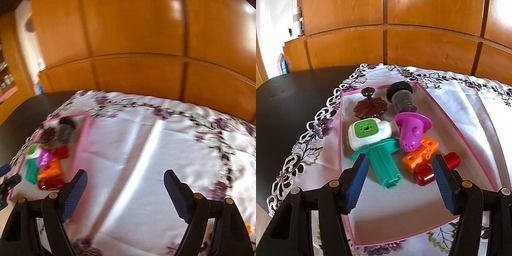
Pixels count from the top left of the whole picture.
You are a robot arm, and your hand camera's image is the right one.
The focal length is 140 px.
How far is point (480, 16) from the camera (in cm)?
35.0
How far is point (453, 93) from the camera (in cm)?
36.2
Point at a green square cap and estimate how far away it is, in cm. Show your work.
Location: (367, 134)
Endpoints: (354, 131), (377, 124)
Span in pixels = sqrt((377 - 354)^2 + (131 - 124)^2) = 24 px
Real span: about 3.5 cm
Distance from the camera = focal length * real span / span in pixels = 140 * 3.5 / 24 = 20.4 cm
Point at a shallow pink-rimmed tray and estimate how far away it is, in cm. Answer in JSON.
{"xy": [455, 130], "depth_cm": 22.0}
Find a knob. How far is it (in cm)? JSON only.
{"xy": [369, 107], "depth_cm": 24.7}
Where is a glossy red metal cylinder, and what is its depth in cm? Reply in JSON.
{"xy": [424, 175], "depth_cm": 16.5}
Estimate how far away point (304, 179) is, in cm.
16.9
